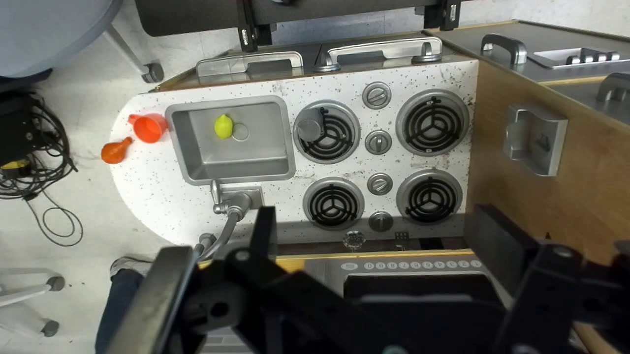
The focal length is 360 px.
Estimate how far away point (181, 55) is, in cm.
120.4
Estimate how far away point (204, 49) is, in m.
1.190
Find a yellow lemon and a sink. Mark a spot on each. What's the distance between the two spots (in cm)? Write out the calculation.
Yellow lemon: at (223, 127), depth ≈ 76.5 cm
Sink: at (260, 143), depth ≈ 80.1 cm
Difference in the image plane ≈ 8.0 cm
Depth difference = 80.1 − 76.5 = 3.6 cm
Total distance = √(difference in the image plane² + depth difference²) = √(8.0² + 3.6²) = 8.8 cm
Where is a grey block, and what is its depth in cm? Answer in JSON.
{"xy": [309, 127], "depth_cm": 62.6}
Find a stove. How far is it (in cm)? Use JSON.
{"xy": [352, 171], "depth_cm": 74.3}
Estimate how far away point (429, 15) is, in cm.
67.7
